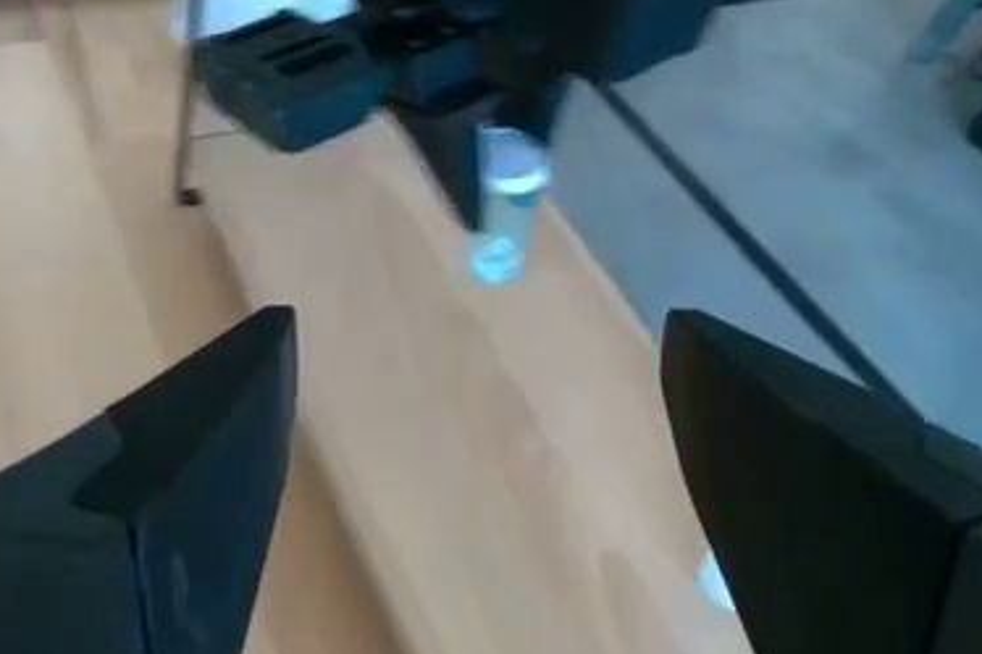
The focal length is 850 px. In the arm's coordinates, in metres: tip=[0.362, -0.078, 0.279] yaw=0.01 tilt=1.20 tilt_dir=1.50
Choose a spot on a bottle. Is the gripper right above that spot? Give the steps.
Bottle: at (508, 206)
Spot straight below the gripper: below the picture
Error right in the picture ≈ 0.056 m
Error up in the picture ≈ 0.166 m
Picture right, in the arm's axes = (cos(yaw), sin(yaw)) = (cos(0.01), sin(0.01)) = (1.000, 0.010)
Picture up, in the arm's axes = (-sin(yaw), cos(yaw)) = (-0.010, 1.000)
Move = error right × picture right + error up × picture up = 0.056 × (1.000, 0.010) + 0.166 × (-0.010, 1.000) = (0.054, 0.167) m
New position = tip + move = (0.362, -0.078) + (0.054, 0.167) = (0.416, 0.089) m
Distance to move = √(0.054² + 0.167²) = 0.176 m
Lined up (within 0.02 m)? 0.176 ≥ 0.02, so no
